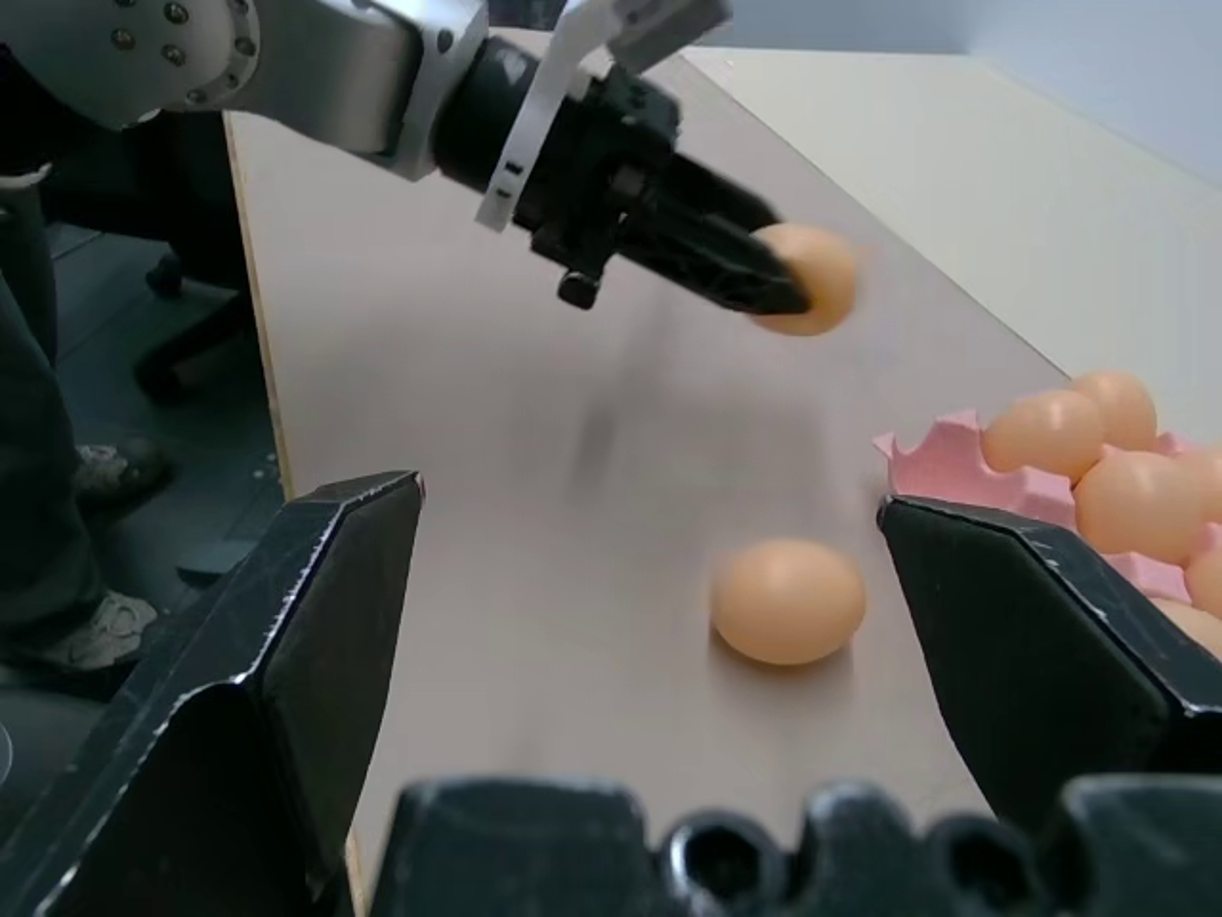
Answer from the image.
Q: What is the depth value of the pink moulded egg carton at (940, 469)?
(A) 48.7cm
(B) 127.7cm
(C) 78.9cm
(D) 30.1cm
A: D
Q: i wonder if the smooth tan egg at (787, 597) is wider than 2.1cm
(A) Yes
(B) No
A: A
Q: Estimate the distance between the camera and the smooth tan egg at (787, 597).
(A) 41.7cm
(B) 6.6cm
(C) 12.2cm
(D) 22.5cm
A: D
